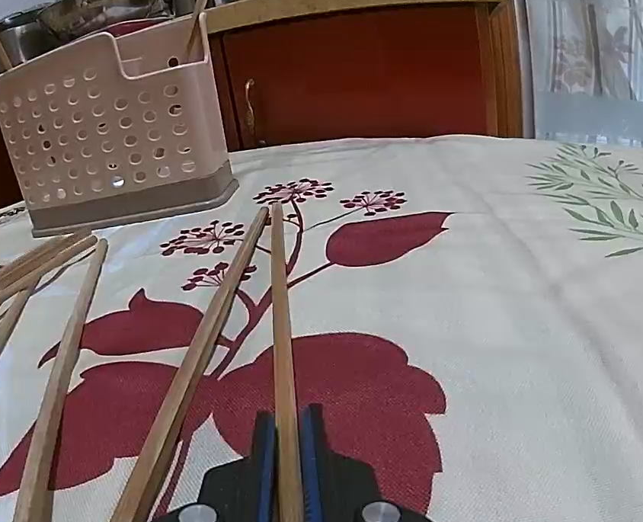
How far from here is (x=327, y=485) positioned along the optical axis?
85 mm

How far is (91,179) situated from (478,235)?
275 millimetres

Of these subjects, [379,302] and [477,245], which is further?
[477,245]

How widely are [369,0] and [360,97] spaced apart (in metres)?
0.140

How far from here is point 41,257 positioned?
0.286 m

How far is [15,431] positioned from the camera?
0.441ft

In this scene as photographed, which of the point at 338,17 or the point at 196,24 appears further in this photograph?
the point at 338,17

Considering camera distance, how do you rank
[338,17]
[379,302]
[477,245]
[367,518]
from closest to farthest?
[367,518], [379,302], [477,245], [338,17]

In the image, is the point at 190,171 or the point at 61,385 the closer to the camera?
the point at 61,385

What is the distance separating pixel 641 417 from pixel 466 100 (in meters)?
0.540

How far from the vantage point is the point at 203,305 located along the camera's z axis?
203mm

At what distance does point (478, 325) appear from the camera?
0.537 feet

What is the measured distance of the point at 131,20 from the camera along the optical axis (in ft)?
3.029

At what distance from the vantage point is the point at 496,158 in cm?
36.6

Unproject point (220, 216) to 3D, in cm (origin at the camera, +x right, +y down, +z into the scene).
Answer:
(-6.8, -3.1, 31.3)

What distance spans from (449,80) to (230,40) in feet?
1.032

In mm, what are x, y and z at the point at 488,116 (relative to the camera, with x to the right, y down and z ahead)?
(225, -197, 579)

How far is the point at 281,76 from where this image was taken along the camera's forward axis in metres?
0.632

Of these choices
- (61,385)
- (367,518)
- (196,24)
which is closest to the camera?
(367,518)

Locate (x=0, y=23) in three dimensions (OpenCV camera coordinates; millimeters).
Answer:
(-810, -654, 889)

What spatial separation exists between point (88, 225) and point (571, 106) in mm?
1337

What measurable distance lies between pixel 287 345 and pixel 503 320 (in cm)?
8.1

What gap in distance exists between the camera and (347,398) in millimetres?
138
